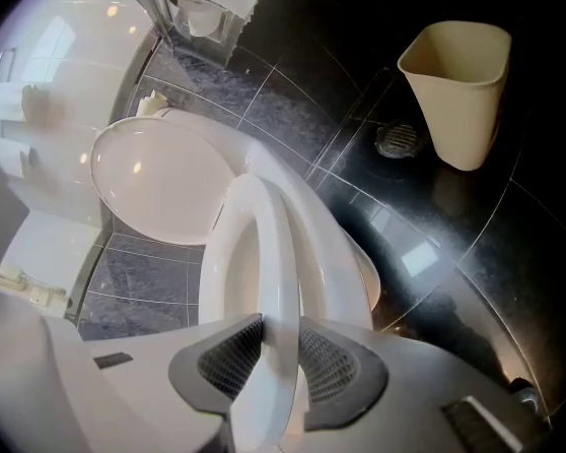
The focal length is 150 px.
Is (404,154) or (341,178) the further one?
(341,178)

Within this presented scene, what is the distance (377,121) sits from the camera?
517 millimetres

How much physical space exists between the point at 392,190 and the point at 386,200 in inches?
1.50

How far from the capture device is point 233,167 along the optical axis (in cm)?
36.6

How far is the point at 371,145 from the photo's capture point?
1.721 ft

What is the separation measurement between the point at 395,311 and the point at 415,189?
1.213 feet

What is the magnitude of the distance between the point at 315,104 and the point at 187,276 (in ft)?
3.156

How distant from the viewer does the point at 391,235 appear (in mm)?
419

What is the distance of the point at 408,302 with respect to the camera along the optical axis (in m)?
0.330

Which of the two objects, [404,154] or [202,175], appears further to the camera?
[404,154]

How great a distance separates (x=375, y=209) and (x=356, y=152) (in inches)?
10.53

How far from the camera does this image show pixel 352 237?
20.50 inches

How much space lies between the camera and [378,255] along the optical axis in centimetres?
43.5

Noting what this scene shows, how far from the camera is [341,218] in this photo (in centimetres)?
57.1

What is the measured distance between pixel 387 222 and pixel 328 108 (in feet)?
1.816

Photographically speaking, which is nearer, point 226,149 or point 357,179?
point 226,149

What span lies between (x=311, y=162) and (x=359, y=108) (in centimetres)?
35.4

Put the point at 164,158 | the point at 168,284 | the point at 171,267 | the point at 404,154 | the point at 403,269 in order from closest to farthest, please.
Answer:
1. the point at 164,158
2. the point at 403,269
3. the point at 404,154
4. the point at 168,284
5. the point at 171,267

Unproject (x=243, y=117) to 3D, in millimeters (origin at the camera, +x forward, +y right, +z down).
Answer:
(510, -145, -415)

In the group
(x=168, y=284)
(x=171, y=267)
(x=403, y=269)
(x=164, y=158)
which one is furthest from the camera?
(x=171, y=267)

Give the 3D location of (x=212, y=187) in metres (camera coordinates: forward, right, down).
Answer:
(0.375, -0.183, -0.104)

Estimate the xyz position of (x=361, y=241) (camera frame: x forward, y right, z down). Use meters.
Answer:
(0.490, 0.269, 0.048)

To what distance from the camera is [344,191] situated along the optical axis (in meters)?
0.586
